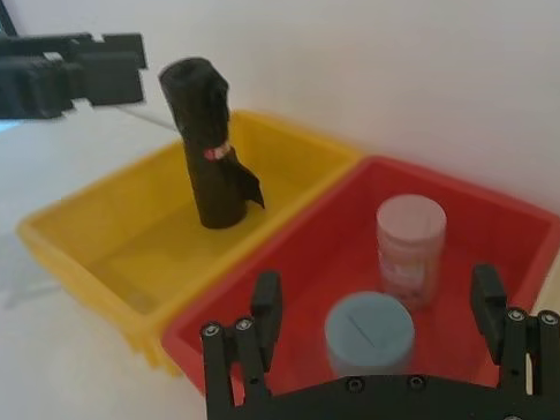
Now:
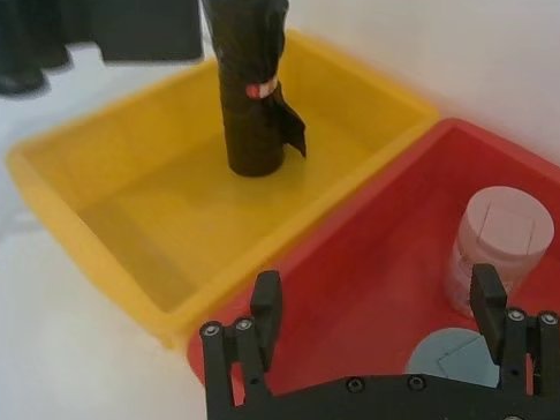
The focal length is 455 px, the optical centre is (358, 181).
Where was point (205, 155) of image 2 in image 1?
[181, 217]
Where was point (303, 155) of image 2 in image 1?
[262, 206]
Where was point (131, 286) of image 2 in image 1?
[120, 303]
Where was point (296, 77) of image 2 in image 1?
[253, 148]
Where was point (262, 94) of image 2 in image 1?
[217, 156]
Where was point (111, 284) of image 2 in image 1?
[104, 305]
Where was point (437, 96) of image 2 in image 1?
[362, 142]
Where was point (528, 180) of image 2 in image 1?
[435, 192]
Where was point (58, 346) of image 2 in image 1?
[64, 378]
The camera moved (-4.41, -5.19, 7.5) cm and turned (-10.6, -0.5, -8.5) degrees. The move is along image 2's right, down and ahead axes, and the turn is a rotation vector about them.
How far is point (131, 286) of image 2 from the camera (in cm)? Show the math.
Same point in image 1: (120, 303)
Lens distortion: small
Without the rotation = (120, 303) rotated by (10.6, 0.5, 8.5) degrees = (122, 181)
Parallax in y = 181 - 286 = -105 px
Pixels from centre = 181 - 181 = 0 px
Depth = (focal length * move down - pixels from centre * move ahead) / parallax = (455 * (-5.19) - 0 * 7.5) / (-105) = (-2361.45 - 0) / (-105) = -2361.45 / (-105) = 22.5 cm
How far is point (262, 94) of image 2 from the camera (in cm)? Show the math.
Same point in image 1: (217, 156)
Lens distortion: small
Without the rotation = (217, 156) rotated by (10.6, 0.5, 8.5) degrees = (229, 49)
Parallax in y = 49 - 94 = -45 px
Pixels from centre = 49 - 181 = -132 px
Depth = (focal length * move down - pixels from centre * move ahead) / parallax = (455 * (-5.19) - (-132) * 7.5) / (-45) = (-2361.45 - (-990)) / (-45) = -1371.45 / (-45) = 30.5 cm
